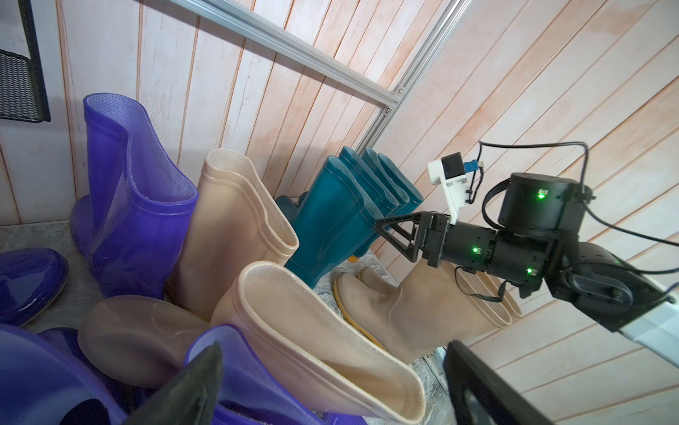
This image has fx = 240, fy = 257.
Query: Find the real distance, not the image one, between the point at (401,353) and the point at (234,98). Answer in a sentence.
Result: The actual distance between the point at (401,353) and the point at (234,98) is close to 59.2 cm.
Query: Does the camera see the point at (379,250) at a greater distance than the point at (491,129)? Write 1 for yes and 0 for no.
Result: 1
Query: Nearer to camera: the point at (517,265), or the point at (446,360)? Answer in a sentence.
Result: Between the point at (517,265) and the point at (446,360), the one more in the foreground is the point at (446,360).
Query: Estimate the distance between the camera and the point at (401,353). Answer in a sentence.
Result: The z-distance from the camera to the point at (401,353) is 50.8 cm.
